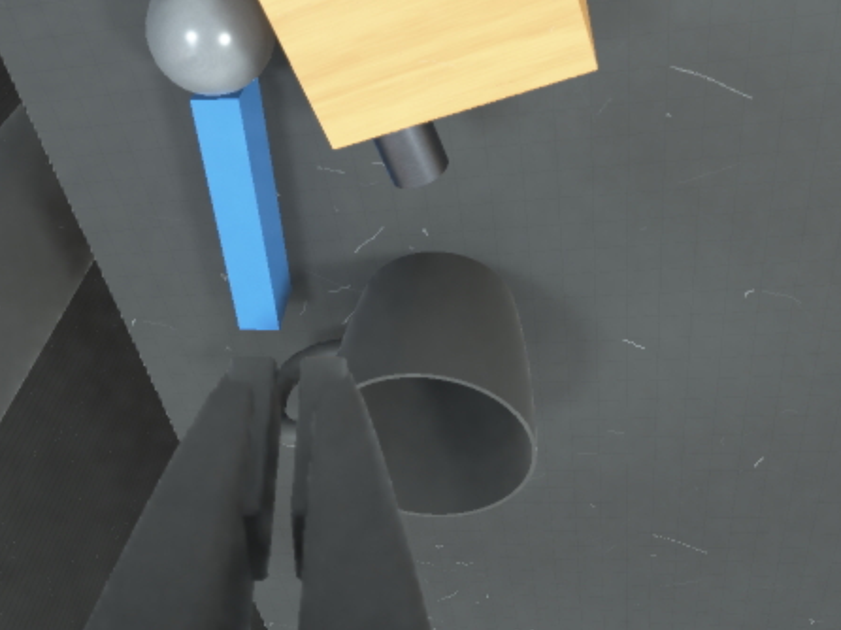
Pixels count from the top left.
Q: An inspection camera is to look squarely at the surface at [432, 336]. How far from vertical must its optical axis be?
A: 87 degrees.
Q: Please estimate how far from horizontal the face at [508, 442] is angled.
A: 87 degrees.
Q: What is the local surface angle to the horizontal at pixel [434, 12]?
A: 0 degrees.
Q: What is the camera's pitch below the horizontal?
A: 47 degrees.
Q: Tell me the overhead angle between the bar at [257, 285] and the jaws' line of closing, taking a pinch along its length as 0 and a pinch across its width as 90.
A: 86 degrees.
